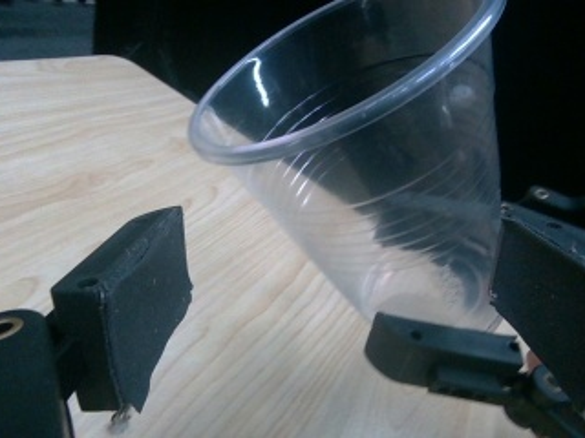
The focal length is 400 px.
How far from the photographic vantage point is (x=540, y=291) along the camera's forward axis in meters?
0.100

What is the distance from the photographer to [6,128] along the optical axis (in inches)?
12.93

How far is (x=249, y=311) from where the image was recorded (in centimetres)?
27.6

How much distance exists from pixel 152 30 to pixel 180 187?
3.605 ft

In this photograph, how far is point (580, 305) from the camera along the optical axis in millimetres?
87

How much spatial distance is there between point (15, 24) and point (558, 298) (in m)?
2.285

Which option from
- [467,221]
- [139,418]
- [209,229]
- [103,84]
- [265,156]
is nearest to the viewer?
[265,156]

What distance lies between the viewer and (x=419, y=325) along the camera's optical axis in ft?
0.294

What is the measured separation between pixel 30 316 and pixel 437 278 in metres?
0.087

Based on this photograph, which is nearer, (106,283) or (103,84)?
(106,283)

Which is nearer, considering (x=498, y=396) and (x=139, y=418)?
(x=498, y=396)

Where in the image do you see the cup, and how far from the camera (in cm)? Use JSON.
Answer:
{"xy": [373, 172], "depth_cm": 6.1}

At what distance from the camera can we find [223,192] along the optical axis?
36.7 centimetres

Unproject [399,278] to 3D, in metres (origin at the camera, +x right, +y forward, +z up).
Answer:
(0.022, 0.082, -0.012)

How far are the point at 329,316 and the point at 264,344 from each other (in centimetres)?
6.1

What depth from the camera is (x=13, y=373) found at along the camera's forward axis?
0.227 feet

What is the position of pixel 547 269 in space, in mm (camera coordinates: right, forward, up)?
(64, 97, -13)

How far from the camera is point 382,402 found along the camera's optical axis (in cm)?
25.7
